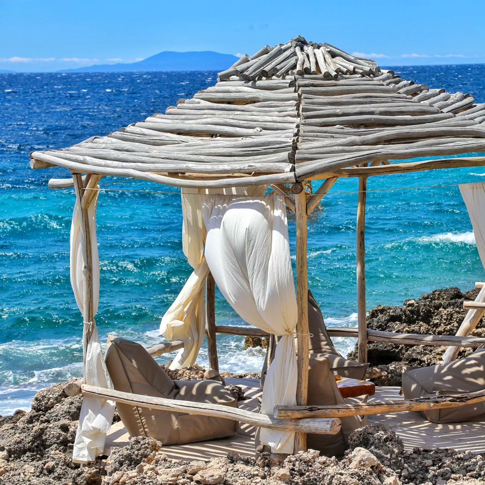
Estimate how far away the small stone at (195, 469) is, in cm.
894.5
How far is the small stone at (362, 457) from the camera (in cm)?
851.6
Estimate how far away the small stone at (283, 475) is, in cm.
838.3
